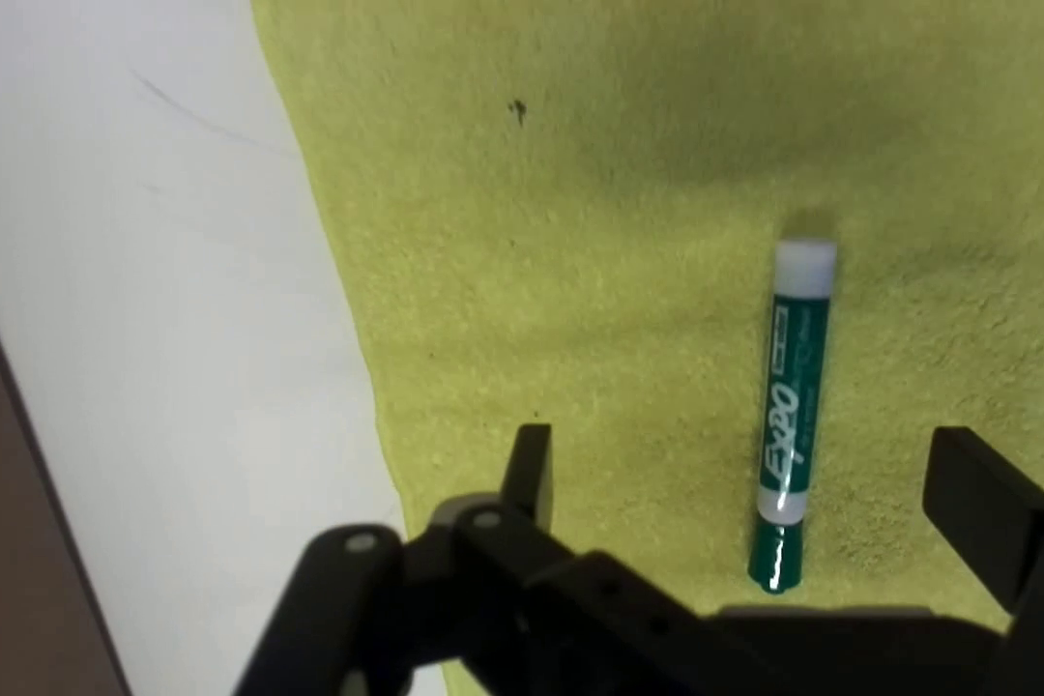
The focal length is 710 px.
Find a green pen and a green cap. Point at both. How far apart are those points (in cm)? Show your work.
Green pen: at (804, 254), depth ≈ 22.5 cm
Green cap: at (774, 568), depth ≈ 25.5 cm
Gap in the image plane ≈ 10.9 cm
Depth gap = 25.5 - 22.5 = 3.0 cm
Distance = sqrt(gap in the image plane^2 + depth gap^2) = sqrt(10.9^2 + 3.0^2) = 11.3 cm
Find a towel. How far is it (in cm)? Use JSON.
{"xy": [572, 153], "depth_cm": 23.1}
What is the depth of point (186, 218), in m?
0.256
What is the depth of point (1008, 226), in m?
0.219
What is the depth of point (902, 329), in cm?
23.2
